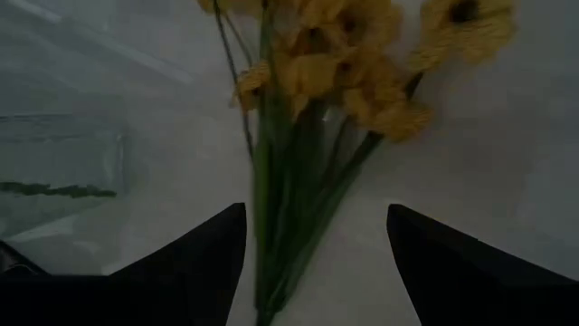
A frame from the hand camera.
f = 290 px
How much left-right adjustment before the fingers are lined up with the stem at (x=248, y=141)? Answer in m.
left 0.036 m
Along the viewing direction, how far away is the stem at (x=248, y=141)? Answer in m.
0.167 m
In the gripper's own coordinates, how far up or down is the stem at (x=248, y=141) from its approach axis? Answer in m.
up 0.008 m
